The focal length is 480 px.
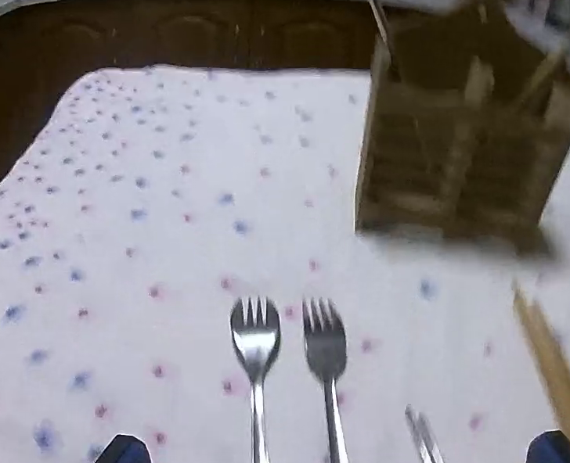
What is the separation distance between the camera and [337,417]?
9.30 inches

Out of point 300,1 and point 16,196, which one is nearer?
point 16,196

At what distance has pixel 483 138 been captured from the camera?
0.31 meters

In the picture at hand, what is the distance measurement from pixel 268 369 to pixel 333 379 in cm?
3.5

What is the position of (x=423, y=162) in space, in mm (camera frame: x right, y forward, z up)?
(96, 331, 50)

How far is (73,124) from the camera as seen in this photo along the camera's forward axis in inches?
19.56

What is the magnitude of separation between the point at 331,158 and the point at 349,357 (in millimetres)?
229

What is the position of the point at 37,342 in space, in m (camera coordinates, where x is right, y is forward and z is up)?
(-0.150, 0.263, -0.063)

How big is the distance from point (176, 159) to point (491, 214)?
272 mm

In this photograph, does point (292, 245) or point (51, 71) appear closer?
point (292, 245)

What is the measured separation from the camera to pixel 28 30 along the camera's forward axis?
119.9 centimetres

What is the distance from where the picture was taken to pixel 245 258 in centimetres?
33.1

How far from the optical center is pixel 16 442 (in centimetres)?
21.0

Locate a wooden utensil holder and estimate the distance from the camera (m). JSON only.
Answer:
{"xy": [463, 159], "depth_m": 0.324}

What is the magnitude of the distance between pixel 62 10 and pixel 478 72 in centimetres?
124.5

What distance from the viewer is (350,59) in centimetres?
119.9

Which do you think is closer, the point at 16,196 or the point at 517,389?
the point at 517,389

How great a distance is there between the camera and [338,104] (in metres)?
0.55
